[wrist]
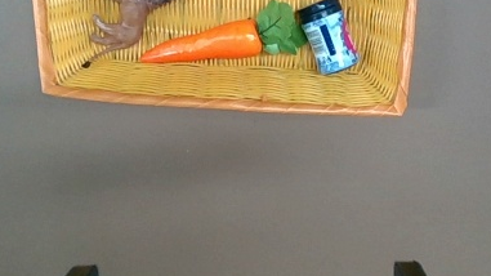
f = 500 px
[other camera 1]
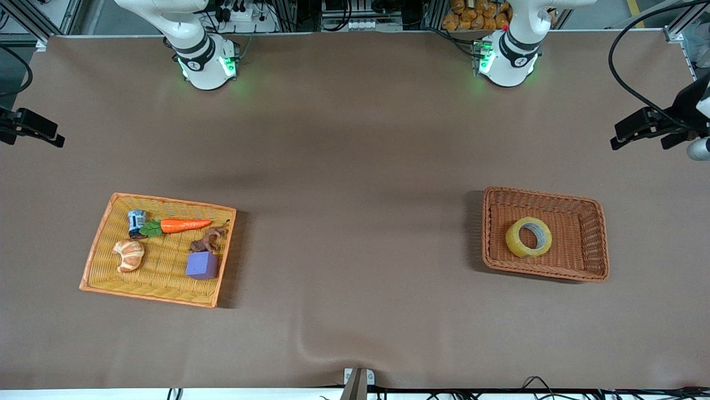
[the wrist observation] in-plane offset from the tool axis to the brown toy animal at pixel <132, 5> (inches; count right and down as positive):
[-6.0, -4.1]
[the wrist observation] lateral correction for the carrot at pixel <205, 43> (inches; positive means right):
-2.8
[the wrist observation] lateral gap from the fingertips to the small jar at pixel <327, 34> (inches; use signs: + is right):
+2.5
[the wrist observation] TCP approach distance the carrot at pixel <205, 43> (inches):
16.0
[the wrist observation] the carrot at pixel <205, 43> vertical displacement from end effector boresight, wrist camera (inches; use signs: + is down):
-2.5
